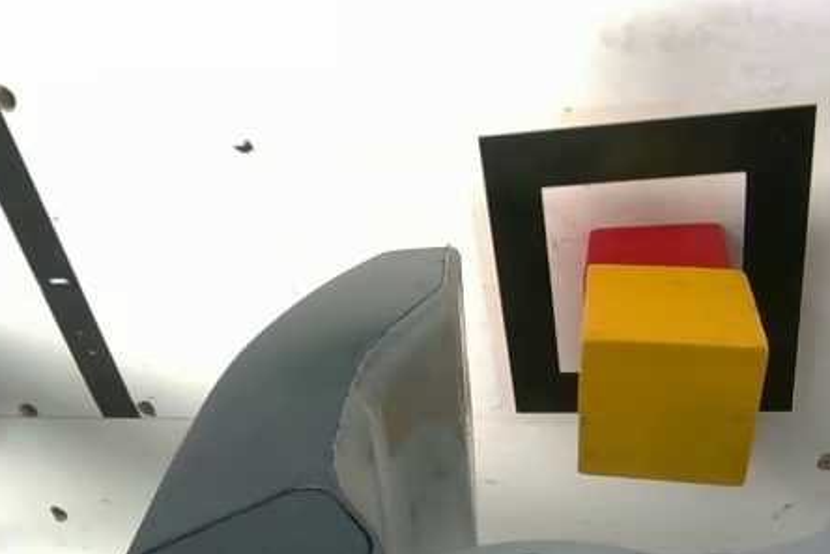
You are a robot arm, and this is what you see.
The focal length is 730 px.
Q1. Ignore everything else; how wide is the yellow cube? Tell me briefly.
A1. I'd estimate 4.0 cm.

